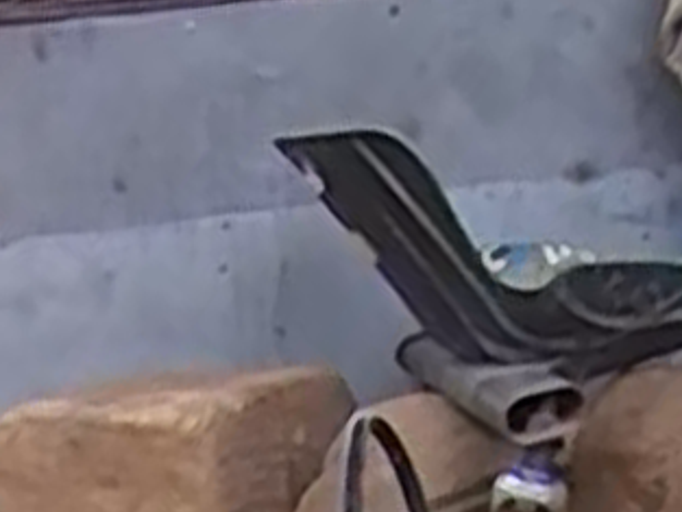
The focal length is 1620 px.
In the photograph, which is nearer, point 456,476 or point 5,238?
point 456,476

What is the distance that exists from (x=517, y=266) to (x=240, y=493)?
1.130 feet

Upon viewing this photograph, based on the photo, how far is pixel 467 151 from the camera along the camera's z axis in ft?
4.89

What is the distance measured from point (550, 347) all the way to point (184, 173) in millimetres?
456

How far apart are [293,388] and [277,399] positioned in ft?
0.07

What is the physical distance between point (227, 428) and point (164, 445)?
48 mm

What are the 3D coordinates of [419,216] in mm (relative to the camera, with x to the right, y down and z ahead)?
(54, -27, 1129)

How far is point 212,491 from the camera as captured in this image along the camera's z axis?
1173 mm

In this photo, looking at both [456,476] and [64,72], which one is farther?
[64,72]

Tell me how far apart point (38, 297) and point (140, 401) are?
0.23 m

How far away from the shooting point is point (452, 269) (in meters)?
1.14

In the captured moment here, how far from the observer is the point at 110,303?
1436 millimetres

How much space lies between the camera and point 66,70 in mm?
1456

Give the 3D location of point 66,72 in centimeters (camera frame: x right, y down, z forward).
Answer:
(-24.9, -16.6, 145.7)

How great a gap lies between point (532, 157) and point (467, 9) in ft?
0.49

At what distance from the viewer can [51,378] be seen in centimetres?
141.0

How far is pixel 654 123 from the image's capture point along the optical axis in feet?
4.99

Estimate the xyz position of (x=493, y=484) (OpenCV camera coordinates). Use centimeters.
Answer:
(10.1, 15.2, 109.1)

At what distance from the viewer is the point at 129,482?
121.2cm

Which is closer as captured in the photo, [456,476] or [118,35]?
[456,476]

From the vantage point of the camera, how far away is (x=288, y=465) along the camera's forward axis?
1232mm
